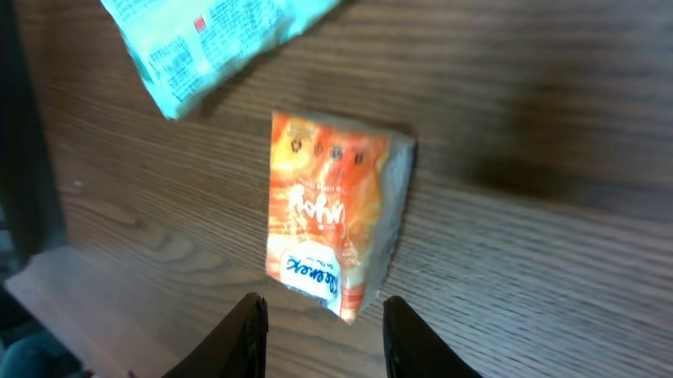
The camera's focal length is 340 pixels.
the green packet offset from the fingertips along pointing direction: 9 cm.
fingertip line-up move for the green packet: Left: 6 cm, up: 7 cm.
